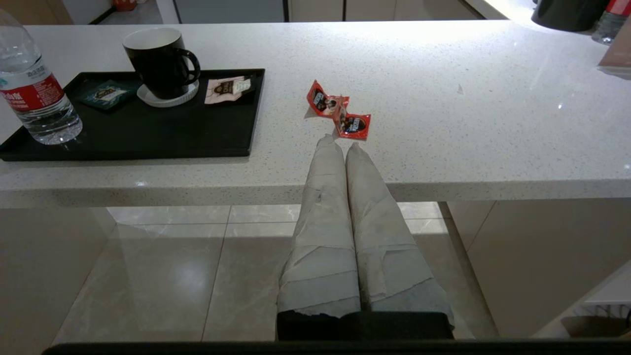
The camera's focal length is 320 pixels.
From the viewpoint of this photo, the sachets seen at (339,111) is 48.8 cm away.
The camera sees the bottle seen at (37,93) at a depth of 41.5 cm.
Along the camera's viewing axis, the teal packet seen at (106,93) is 54.3 cm out.
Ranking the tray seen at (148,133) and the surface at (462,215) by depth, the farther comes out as the surface at (462,215).
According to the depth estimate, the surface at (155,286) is 127.2 cm from the camera.
